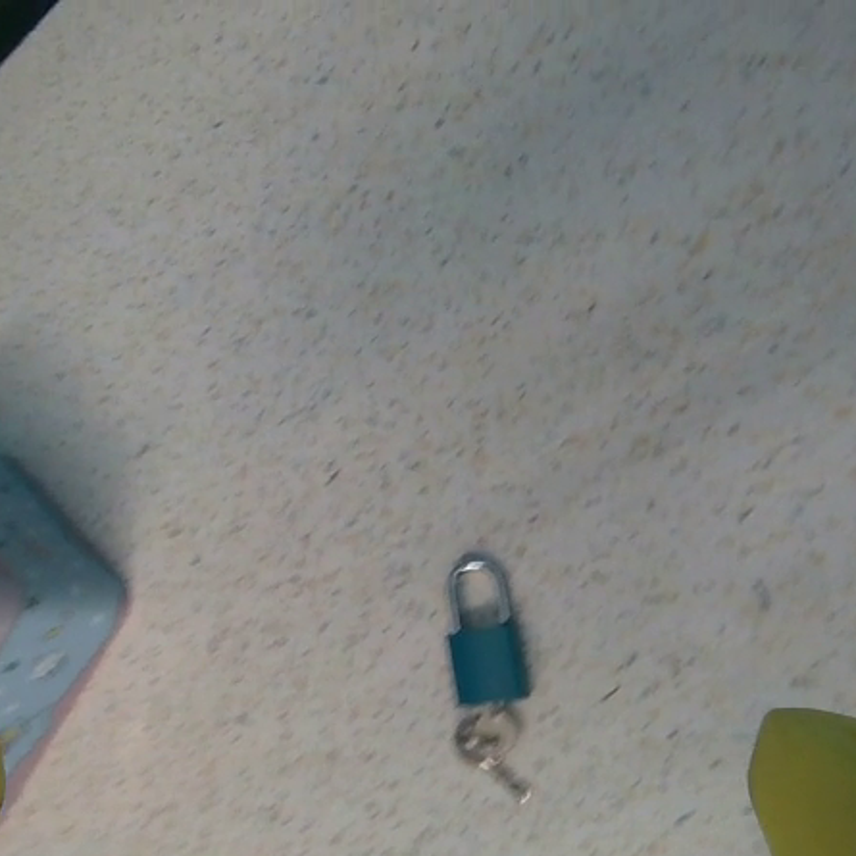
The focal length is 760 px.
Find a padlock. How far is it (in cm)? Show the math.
Pixel: (485, 653)
Edges: (470, 552), (495, 702)
Size in the image = sqrt((495 - 470)^2 + (702 - 552)^2) = 152 px
True size: about 5.1 cm
Depth = focal length * true size / size in the image = 760 * 5.1 / 152 = 25.5 cm
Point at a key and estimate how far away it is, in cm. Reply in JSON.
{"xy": [485, 735], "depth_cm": 25.0}
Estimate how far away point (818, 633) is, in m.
0.210
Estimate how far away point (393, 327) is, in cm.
29.2
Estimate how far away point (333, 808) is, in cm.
27.2
